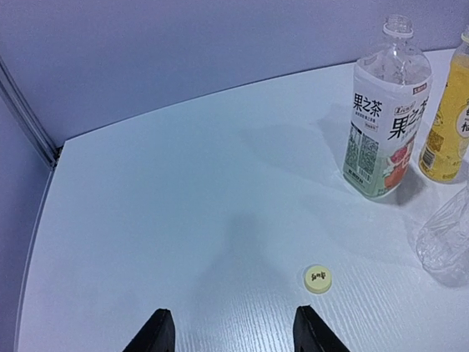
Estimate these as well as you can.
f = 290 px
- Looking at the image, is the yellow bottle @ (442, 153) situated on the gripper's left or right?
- right
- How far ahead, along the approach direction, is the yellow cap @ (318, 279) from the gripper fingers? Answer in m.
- 0.144 metres
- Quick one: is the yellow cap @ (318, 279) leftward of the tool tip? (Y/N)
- N
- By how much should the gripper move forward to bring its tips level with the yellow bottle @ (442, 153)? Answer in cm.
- 22.1 centimetres
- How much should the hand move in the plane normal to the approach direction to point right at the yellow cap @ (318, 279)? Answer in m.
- right by 0.104 metres, down by 0.144 metres
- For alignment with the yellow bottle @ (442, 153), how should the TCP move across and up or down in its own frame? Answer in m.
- right by 0.293 metres, down by 0.024 metres
